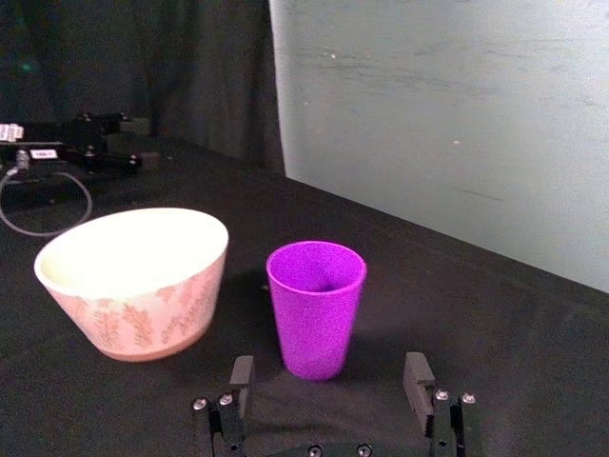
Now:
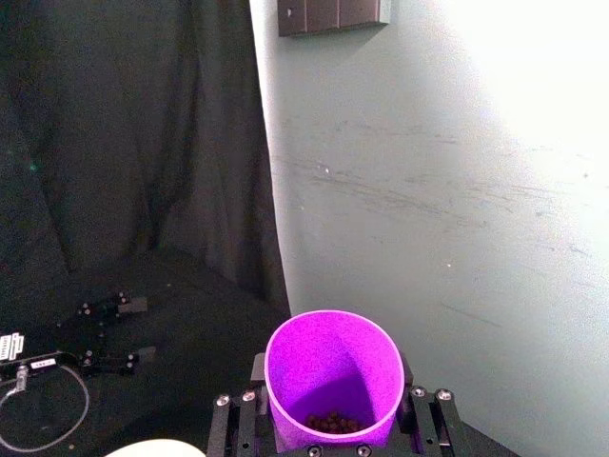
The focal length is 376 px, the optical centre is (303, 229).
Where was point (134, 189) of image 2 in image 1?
[133, 70]
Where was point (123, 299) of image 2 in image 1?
[124, 117]
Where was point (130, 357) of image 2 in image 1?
[133, 157]
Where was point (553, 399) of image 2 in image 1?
[552, 269]
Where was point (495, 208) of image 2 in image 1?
[508, 69]
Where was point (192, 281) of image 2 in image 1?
[194, 157]
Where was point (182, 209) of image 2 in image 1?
[182, 100]
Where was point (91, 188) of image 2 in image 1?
[88, 62]
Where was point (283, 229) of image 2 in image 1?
[285, 130]
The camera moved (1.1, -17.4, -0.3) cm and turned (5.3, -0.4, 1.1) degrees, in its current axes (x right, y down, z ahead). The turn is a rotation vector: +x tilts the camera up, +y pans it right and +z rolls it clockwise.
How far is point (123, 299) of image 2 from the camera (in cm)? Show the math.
In image 1: (124, 117)
Lens distortion: small
Without the rotation = (124, 117) rotated by (-5.3, 0.4, -1.1) degrees = (129, 158)
Disparity in y = 158 − 299 = -141 px
Pixels from centre = 158 − 229 = -71 px
Depth = (focal length × move down − pixels from centre × move ahead) / disparity = (376 × (-17.4) − (-71) × (-0.3)) / (-141) = (-6542.4 − 21.3) / (-141) = -6563.7 / (-141) = 46.6 cm
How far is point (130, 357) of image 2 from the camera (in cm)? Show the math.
In image 1: (133, 157)
Lens distortion: small
Without the rotation = (133, 157) rotated by (-5.3, 0.4, -1.1) degrees = (137, 196)
Disparity in y = 196 − 357 = -161 px
Pixels from centre = 196 − 229 = -33 px
Depth = (focal length × move down − pixels from centre × move ahead) / disparity = (376 × (-17.4) − (-33) × (-0.3)) / (-161) = (-6542.4 − 9.9) / (-161) = -6552.3 / (-161) = 40.7 cm
